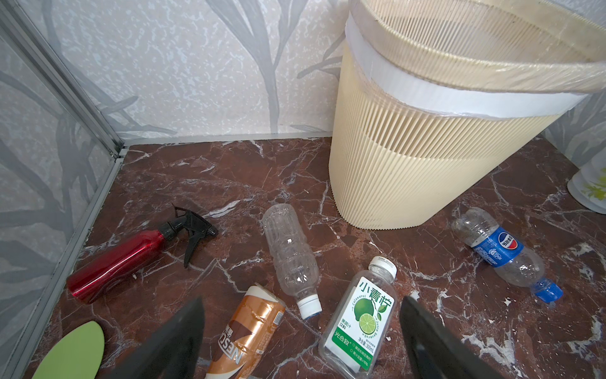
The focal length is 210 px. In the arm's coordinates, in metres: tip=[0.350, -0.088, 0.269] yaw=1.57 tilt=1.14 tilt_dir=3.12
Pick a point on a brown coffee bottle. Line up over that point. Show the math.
Brown coffee bottle: pixel (252, 331)
Where the gripper would land: (290, 352)
Error right in the image ~ -0.046 m
Error up in the image ~ 0.017 m
Image right, in the arm's axes = (cos(yaw), sin(yaw)) = (cos(1.57), sin(1.57)) = (0.001, 1.000)
Image up, in the arm's axes = (-sin(yaw), cos(yaw)) = (-1.000, 0.001)
Move = error right * image right + error up * image up = -0.046 * (0.001, 1.000) + 0.017 * (-1.000, 0.001) = (-0.017, -0.046) m
Goal = tip + move = (0.350, -0.088) + (-0.017, -0.046) = (0.333, -0.134) m
Length of the move = sqrt((-0.017)**2 + (-0.046)**2) = 0.049 m
Lined up before the move (within 0.02 m)? 0.049 >= 0.02, so no
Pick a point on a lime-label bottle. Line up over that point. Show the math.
Lime-label bottle: pixel (360, 315)
Where the gripper would land: (290, 352)
Error right in the image ~ 0.096 m
Error up in the image ~ 0.036 m
Image right, in the arm's axes = (cos(yaw), sin(yaw)) = (cos(1.57), sin(1.57)) = (0.001, 1.000)
Image up, in the arm's axes = (-sin(yaw), cos(yaw)) = (-1.000, 0.001)
Move = error right * image right + error up * image up = 0.096 * (0.001, 1.000) + 0.036 * (-1.000, 0.001) = (-0.036, 0.096) m
Goal = tip + move = (0.350, -0.088) + (-0.036, 0.096) = (0.314, 0.008) m
Length of the move = sqrt((-0.036)**2 + 0.096**2) = 0.103 m
Lined up before the move (within 0.02 m)? 0.103 >= 0.02, so no
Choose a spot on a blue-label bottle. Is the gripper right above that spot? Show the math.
Blue-label bottle: pixel (498, 250)
Where the gripper would land: (290, 352)
Error right in the image ~ 0.339 m
Error up in the image ~ 0.123 m
Image right, in the arm's axes = (cos(yaw), sin(yaw)) = (cos(1.57), sin(1.57)) = (0.001, 1.000)
Image up, in the arm's axes = (-sin(yaw), cos(yaw)) = (-1.000, 0.001)
Move = error right * image right + error up * image up = 0.339 * (0.001, 1.000) + 0.123 * (-1.000, 0.001) = (-0.123, 0.339) m
Goal = tip + move = (0.350, -0.088) + (-0.123, 0.339) = (0.227, 0.251) m
Length of the move = sqrt((-0.123)**2 + 0.339**2) = 0.361 m
Lined up (within 0.02 m)? 0.361 >= 0.02, so no
